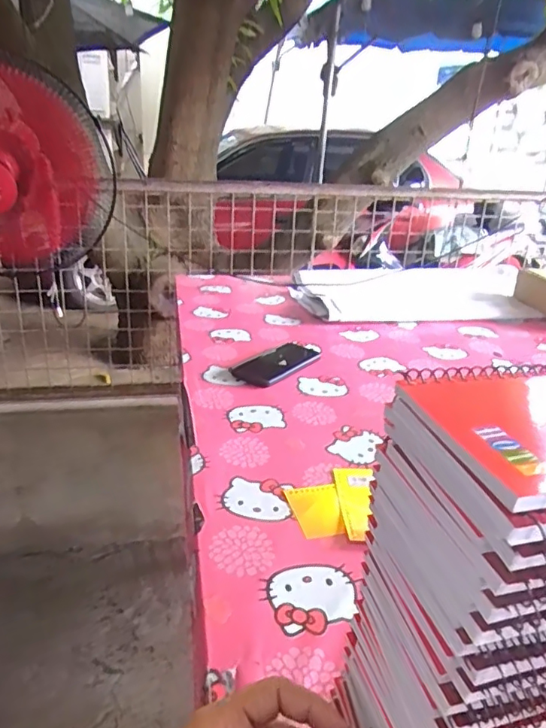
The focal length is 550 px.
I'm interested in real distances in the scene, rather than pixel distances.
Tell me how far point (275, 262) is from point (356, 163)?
4.003 ft

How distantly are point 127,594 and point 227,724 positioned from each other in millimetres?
1414

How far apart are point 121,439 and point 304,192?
859 mm

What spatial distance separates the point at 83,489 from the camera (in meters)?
1.637

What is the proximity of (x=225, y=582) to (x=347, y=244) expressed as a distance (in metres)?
1.244

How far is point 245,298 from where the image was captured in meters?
1.317

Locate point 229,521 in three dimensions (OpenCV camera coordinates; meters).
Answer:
(-0.045, 0.162, 0.571)

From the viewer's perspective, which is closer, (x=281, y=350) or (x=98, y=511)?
(x=281, y=350)

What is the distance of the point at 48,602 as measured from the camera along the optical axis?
152.3 cm

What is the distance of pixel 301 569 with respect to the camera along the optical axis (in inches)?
20.10

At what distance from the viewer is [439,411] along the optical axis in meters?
0.222

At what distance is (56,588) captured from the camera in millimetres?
1563

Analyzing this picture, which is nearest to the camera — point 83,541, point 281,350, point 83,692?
point 281,350

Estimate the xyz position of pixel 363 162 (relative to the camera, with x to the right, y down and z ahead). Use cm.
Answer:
(40.5, -89.8, 247.3)

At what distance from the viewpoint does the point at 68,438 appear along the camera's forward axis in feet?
5.135

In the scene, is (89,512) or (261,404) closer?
(261,404)

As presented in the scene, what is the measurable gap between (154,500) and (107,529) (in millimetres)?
171

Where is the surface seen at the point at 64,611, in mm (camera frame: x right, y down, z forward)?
(-565, 669, 1500)

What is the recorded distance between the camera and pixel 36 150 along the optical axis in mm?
1293

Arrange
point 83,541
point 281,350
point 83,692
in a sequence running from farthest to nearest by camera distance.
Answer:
1. point 83,541
2. point 83,692
3. point 281,350

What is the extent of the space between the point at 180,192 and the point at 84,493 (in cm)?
91.3

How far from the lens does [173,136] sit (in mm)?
2615

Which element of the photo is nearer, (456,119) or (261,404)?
(261,404)
